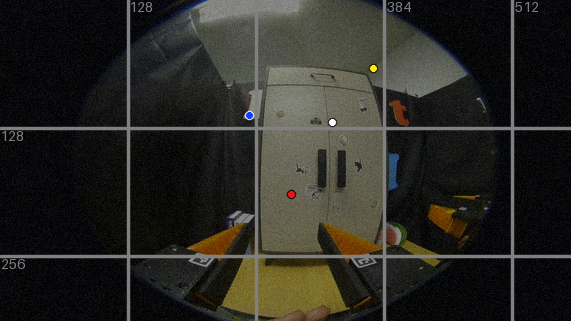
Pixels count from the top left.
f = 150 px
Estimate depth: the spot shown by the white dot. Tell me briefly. It's 48.8 centimetres away.
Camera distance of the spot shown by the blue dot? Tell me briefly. I'd say 93.9 centimetres.
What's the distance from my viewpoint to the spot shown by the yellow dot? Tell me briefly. Around 142.5 centimetres.
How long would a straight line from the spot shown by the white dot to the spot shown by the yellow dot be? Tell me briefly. The distance is about 213.2 centimetres.
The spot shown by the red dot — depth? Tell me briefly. Roughly 47.9 centimetres.
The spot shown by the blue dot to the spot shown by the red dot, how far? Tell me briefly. roughly 74.1 centimetres
